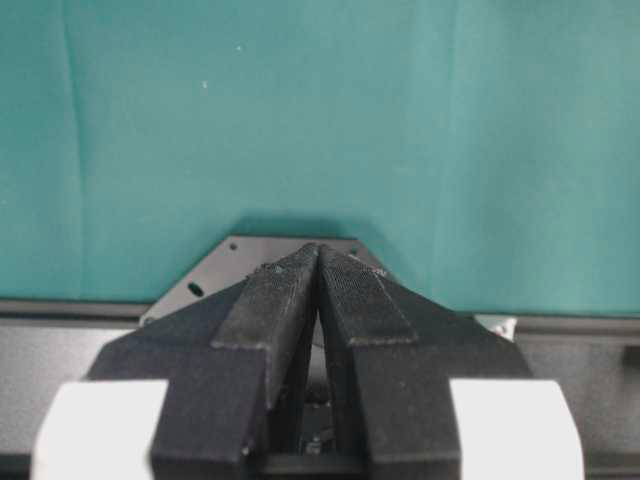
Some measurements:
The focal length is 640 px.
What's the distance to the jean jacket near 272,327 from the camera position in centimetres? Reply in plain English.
No jean jacket in view, so I can't say.
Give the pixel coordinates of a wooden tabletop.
I don't see a wooden tabletop.
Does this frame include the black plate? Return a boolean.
True
